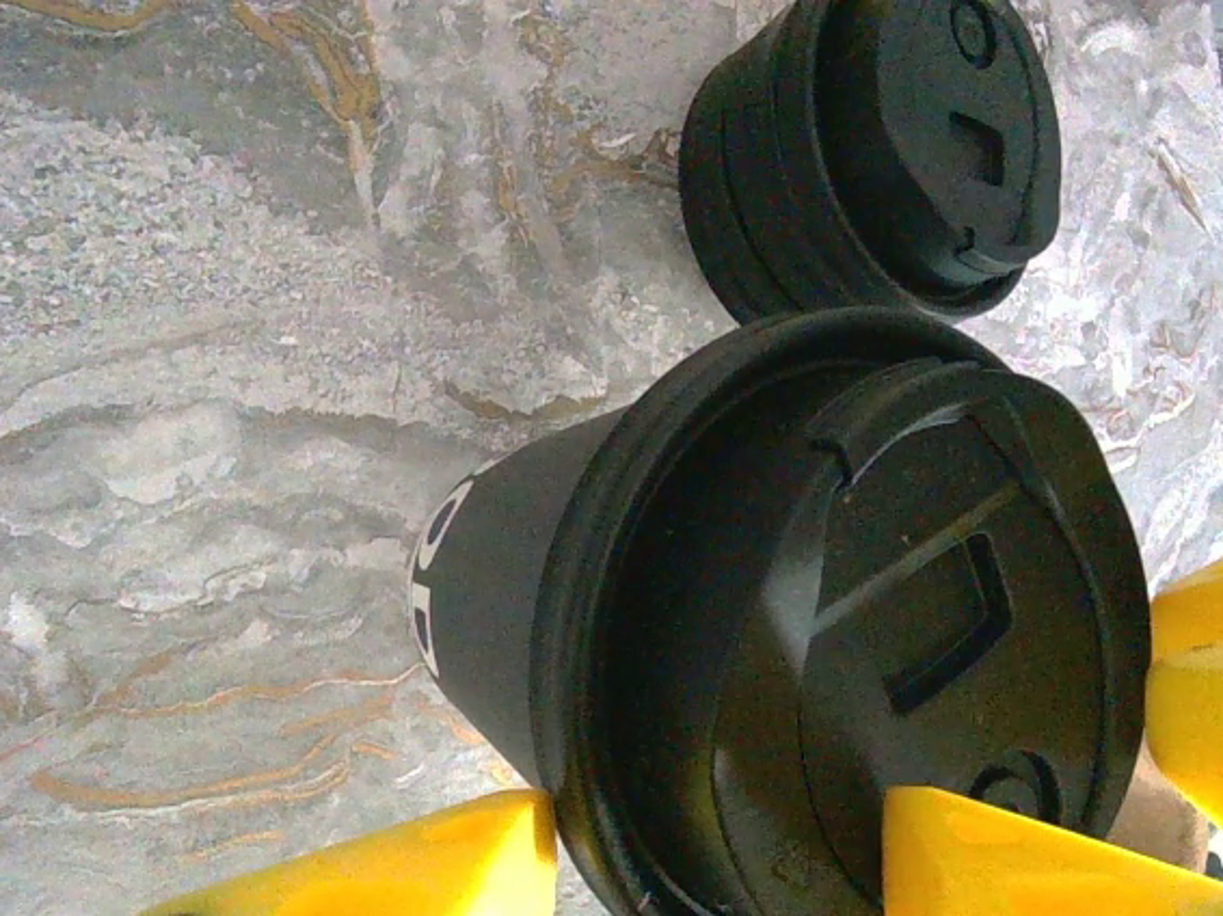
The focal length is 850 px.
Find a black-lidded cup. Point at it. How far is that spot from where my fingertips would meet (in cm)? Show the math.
Where the fingertips would meet: at (713, 838), depth ≈ 9.3 cm
Black-lidded cup: at (809, 582), depth ≈ 8.5 cm
Forward = object depth − fingertip depth = 8.5 − 9.3 = -0.8 cm
Right of the fingertips ≈ 0.9 cm
Down from the fingertips ≈ -2.9 cm
Distance = √(forward² + right² + down²) = √((-0.8)² + 0.9² + (-2.9)²) = 3.1 cm
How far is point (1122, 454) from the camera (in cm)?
34.3
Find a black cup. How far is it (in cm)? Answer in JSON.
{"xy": [871, 150], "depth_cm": 17.9}
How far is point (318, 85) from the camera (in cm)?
17.1
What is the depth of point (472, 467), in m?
0.190
